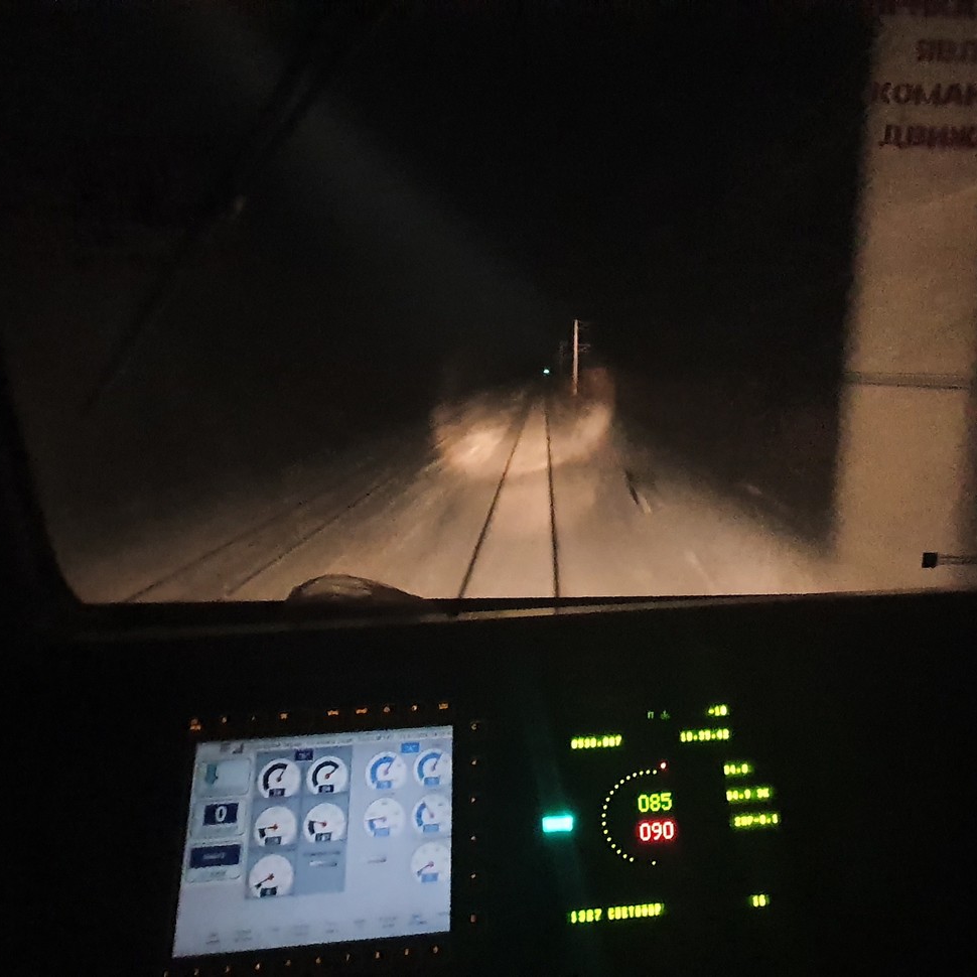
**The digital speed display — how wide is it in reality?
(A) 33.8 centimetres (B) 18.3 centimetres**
B

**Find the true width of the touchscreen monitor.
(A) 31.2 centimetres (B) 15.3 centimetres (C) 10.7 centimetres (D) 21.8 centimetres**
D

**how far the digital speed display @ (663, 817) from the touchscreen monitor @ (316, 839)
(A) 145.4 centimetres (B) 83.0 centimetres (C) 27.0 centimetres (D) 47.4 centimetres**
C

